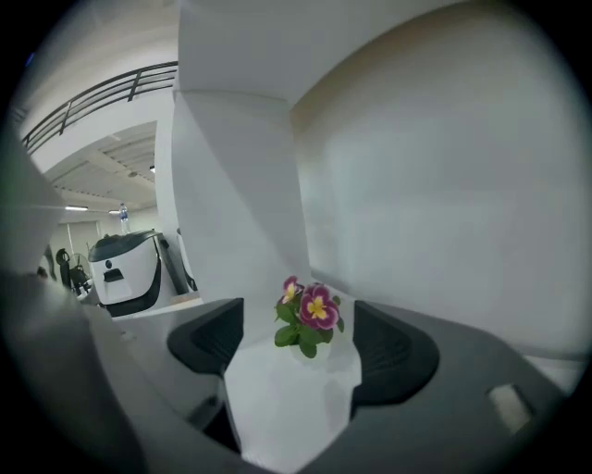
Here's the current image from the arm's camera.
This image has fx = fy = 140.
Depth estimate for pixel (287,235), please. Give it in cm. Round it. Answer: about 27 cm
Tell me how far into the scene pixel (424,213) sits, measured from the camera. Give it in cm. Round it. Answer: about 16 cm
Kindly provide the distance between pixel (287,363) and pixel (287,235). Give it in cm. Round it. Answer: about 25 cm
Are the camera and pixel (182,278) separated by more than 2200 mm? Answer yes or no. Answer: no
